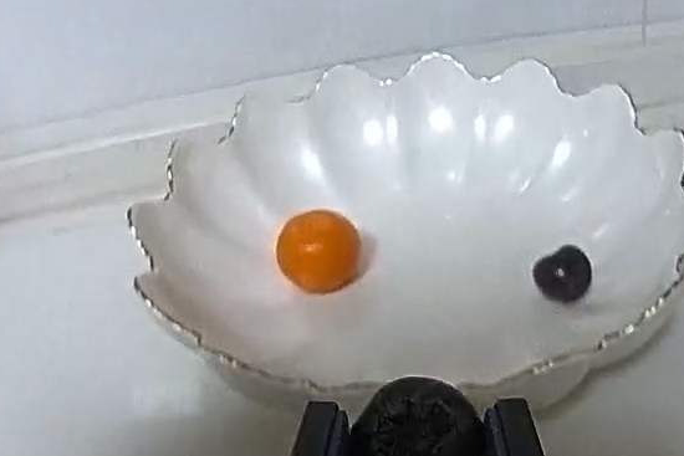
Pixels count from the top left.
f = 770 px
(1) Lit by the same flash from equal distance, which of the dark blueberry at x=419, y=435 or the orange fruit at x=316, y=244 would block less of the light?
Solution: The dark blueberry.
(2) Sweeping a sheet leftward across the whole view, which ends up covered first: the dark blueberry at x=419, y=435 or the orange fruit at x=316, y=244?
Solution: The dark blueberry.
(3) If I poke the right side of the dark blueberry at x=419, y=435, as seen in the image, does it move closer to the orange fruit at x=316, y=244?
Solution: Yes.
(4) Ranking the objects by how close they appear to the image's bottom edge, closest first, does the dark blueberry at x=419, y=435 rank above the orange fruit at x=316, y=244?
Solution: Yes.
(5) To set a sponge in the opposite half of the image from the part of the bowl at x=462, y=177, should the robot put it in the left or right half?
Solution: Left.
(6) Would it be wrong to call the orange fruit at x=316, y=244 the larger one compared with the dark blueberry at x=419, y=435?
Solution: No.
